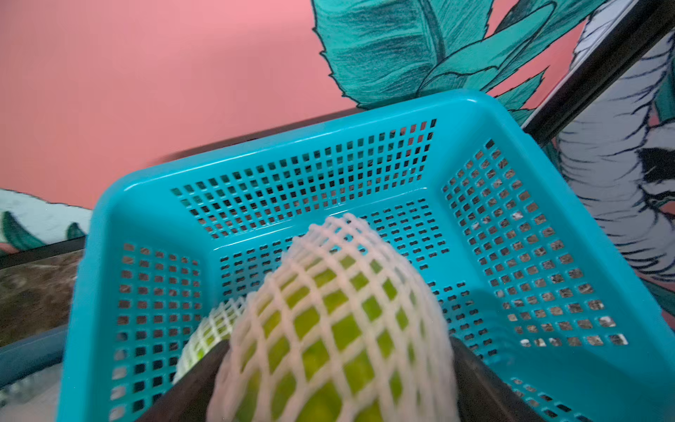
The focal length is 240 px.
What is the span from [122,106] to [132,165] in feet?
0.216

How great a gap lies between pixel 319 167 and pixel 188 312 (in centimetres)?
17.7

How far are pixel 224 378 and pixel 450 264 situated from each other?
0.251 m

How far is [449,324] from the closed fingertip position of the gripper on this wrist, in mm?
191

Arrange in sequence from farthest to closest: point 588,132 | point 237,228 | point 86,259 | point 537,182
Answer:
point 588,132 > point 237,228 > point 537,182 > point 86,259

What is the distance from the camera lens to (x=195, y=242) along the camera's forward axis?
9.84 inches

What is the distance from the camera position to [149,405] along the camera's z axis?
16.6cm

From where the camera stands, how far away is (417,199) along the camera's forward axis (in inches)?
11.34

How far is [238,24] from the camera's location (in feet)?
0.527

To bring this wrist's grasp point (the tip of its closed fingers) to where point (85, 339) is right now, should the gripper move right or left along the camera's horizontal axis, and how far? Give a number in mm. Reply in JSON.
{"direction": "left", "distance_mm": 155}

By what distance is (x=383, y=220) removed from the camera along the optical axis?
279 mm

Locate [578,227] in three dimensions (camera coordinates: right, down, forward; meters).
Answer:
(0.177, 0.007, 0.171)

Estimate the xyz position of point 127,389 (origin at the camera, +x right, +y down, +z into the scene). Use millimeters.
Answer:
(-138, 106, 157)

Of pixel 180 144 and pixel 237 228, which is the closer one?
pixel 180 144

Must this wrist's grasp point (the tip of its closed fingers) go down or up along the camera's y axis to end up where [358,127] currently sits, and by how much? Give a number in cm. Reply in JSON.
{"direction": "up", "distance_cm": 12.2}

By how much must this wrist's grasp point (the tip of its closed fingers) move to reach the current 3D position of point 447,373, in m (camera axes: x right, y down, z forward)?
(0.034, -0.006, -0.022)

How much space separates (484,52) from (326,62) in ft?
0.510

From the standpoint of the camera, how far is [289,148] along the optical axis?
0.649 ft

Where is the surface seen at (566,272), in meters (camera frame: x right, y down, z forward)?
(0.179, 0.039, 0.182)

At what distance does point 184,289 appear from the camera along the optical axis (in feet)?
0.745

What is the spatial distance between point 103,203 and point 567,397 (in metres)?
0.374

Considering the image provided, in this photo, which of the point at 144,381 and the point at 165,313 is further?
the point at 165,313

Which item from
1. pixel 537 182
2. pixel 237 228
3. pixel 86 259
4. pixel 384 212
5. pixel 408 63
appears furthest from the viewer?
pixel 384 212

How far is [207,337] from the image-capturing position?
172mm

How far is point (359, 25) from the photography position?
0.180m

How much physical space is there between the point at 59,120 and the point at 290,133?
178 millimetres
